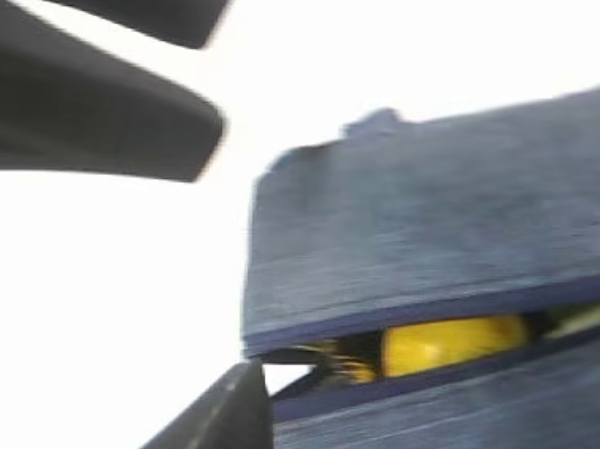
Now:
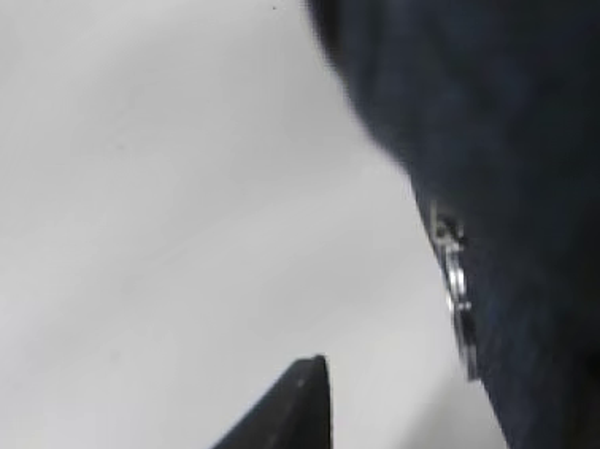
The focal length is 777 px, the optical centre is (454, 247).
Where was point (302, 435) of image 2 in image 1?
on the gripper
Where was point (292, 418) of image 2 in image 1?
on the gripper
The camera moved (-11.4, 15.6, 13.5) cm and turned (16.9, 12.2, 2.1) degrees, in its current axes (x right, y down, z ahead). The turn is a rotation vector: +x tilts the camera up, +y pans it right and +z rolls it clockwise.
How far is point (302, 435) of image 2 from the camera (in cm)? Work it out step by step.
Same point in image 1: it moves with the camera, so can't triangulate
Depth by eye ≈ 9.8 cm
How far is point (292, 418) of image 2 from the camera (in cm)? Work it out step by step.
Same point in image 1: it moves with the camera, so can't triangulate
Depth by eye ≈ 9.6 cm
